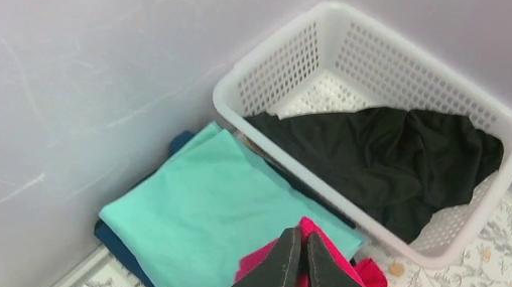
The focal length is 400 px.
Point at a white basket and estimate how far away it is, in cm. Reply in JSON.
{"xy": [335, 60], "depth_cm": 62.7}
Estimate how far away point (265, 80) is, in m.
0.543
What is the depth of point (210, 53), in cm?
45.5
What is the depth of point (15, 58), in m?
0.281
